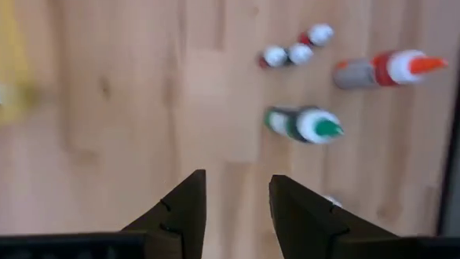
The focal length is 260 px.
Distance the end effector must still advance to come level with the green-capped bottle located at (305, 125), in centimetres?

11.0

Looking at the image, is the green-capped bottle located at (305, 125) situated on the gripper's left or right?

right

